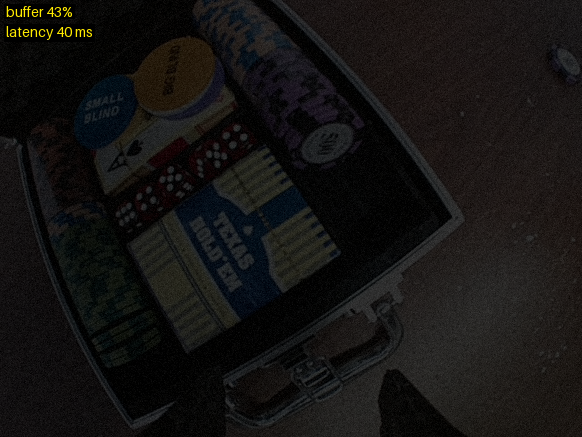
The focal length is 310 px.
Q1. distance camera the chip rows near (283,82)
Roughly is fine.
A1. 130mm

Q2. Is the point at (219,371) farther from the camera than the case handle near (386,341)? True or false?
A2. false

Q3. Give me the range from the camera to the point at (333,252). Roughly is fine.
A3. 138mm

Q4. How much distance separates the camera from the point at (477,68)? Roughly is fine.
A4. 173mm

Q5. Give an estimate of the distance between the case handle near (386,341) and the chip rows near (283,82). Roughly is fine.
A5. 135mm

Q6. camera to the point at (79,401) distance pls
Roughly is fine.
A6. 160mm

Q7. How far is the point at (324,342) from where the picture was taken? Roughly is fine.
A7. 158mm

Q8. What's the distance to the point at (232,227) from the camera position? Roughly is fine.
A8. 141mm

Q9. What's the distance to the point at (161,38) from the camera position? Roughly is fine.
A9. 151mm

